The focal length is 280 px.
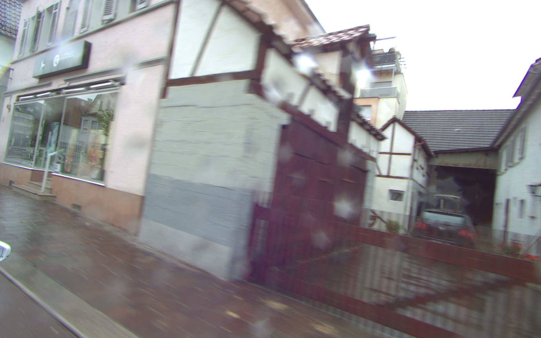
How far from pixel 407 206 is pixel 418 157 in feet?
8.79

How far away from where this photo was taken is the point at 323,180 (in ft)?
20.5

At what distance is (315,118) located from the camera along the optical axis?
5562 mm

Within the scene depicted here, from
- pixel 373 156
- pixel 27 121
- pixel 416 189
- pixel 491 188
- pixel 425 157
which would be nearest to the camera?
pixel 373 156

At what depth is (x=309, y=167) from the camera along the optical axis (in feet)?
18.5

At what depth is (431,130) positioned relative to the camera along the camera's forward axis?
78.0 feet

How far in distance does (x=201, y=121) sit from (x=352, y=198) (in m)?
5.07

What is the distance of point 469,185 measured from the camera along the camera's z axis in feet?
63.0

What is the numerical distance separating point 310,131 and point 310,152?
0.43 m

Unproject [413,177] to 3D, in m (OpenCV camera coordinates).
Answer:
(7.14, 0.04, 14.02)

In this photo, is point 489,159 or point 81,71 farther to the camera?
point 489,159

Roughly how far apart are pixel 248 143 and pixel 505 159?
655 inches

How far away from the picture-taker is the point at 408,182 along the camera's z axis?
14.1m

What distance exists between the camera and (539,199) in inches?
329

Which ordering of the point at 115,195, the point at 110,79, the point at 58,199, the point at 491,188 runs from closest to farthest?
the point at 115,195 < the point at 110,79 < the point at 58,199 < the point at 491,188

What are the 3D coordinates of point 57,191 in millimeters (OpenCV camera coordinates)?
(-5859, 379, 7592)

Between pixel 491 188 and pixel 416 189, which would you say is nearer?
pixel 416 189

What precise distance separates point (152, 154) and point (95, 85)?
132 inches

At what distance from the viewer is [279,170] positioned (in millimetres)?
4785

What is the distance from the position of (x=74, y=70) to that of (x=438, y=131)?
24853 mm

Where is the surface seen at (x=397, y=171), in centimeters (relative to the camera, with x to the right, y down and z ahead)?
(650, -25, 1440)

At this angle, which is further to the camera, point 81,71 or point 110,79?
point 81,71

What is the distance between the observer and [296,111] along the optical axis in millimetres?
5029
